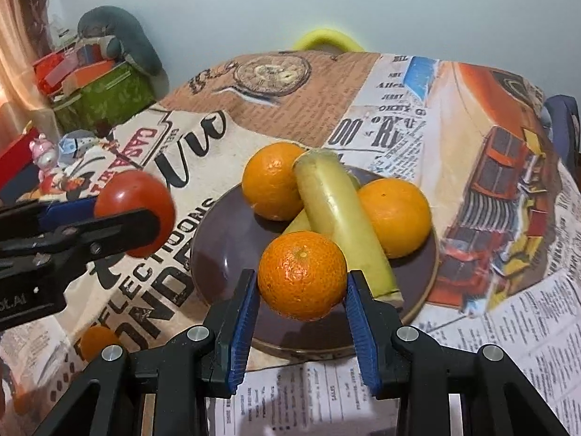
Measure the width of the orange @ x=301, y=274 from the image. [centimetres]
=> 3.5cm
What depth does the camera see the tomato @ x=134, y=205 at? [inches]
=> 5.0in
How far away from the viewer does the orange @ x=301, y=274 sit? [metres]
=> 0.105m
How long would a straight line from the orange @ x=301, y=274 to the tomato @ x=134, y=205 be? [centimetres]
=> 8.9cm
